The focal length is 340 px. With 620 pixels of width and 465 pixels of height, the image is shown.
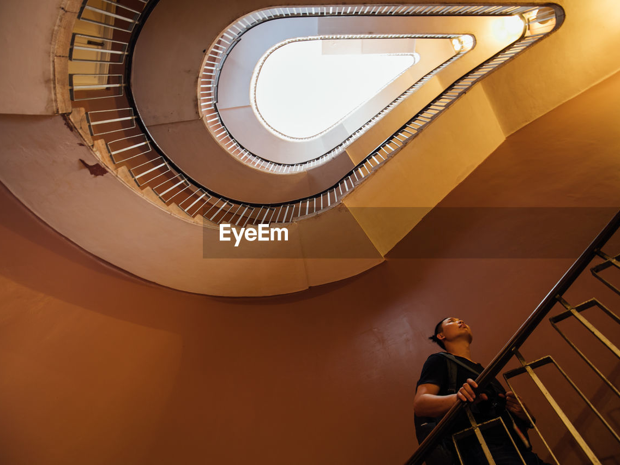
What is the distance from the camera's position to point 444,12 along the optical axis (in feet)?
16.6

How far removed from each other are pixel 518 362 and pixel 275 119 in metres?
12.6

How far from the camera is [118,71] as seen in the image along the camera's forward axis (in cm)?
563

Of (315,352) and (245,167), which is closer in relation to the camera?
(315,352)

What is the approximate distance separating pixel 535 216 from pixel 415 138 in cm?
188

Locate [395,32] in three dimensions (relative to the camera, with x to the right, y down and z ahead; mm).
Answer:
(1914, -4496, 7632)

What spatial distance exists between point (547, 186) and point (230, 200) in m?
4.35

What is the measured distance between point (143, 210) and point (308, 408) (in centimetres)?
324

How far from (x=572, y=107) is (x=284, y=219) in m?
4.00

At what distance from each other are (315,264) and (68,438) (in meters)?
3.57

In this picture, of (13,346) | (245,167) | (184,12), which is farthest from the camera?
(245,167)

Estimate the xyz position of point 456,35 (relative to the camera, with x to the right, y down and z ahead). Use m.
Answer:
(3.44, -4.64, 8.00)

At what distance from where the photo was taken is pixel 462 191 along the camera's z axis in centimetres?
465

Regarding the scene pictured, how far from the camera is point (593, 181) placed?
4.26 m

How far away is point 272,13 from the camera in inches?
214

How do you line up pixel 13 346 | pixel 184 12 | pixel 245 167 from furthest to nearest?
pixel 245 167 > pixel 184 12 > pixel 13 346

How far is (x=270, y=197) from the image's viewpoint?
27.7ft

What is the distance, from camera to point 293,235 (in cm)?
460

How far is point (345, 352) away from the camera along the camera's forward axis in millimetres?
4746

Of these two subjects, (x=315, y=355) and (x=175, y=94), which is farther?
(x=175, y=94)

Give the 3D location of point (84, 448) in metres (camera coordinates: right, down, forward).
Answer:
(-2.61, 2.51, 3.90)

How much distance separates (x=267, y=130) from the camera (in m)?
9.88

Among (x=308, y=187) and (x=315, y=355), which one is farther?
(x=308, y=187)
